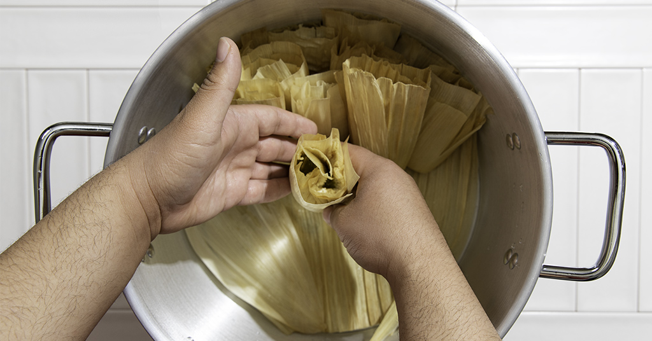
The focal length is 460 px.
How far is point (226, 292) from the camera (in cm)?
50.5
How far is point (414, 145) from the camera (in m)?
0.475
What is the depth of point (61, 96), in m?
0.573
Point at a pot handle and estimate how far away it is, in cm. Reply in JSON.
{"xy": [611, 206], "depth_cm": 40.1}
